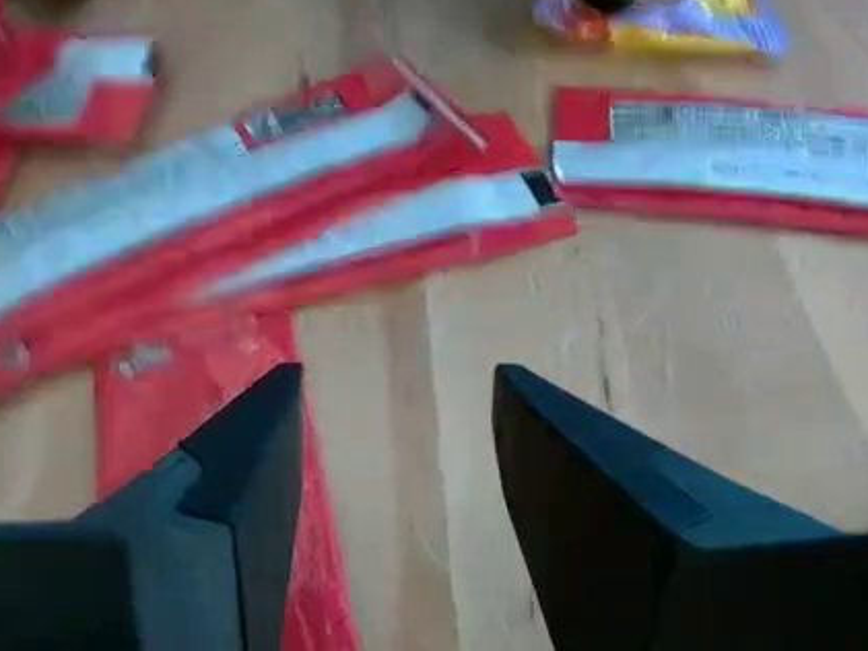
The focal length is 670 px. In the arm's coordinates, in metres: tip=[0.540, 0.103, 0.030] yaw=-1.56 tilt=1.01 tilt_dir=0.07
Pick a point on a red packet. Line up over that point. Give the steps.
Red packet: at (207, 219)
Where the gripper would land: (415, 477)
Offset right in the picture ≈ -0.051 m
Offset up in the picture ≈ 0.069 m
Picture right, in the arm's axes = (cos(yaw), sin(yaw)) = (cos(-1.56), sin(-1.56)) = (0.011, -1.000)
Picture up, in the arm's axes = (-sin(yaw), cos(yaw)) = (1.000, 0.011)
Move = offset right × picture right + offset up × picture up = -0.051 × (0.011, -1.000) + 0.069 × (1.000, 0.011) = (0.068, 0.052) m
New position = tip + move = (0.540, 0.103) + (0.068, 0.052) = (0.608, 0.155) m
Length of the move = √(0.068² + 0.052²) = 0.086 m
Lined up before moving (within 0.02 m)? 0.086 ≥ 0.02, so no
